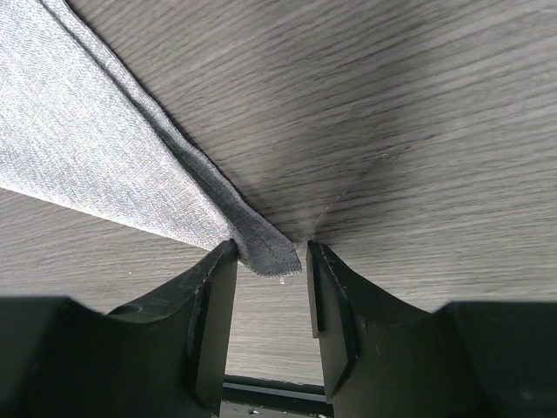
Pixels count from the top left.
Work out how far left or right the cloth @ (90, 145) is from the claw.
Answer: Centering the tool tip on the cloth calls for a sideways translation of 89 mm to the left.
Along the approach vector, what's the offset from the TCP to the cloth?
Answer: Measured along the approach axis, the fingertips are short of the cloth by 45 mm.
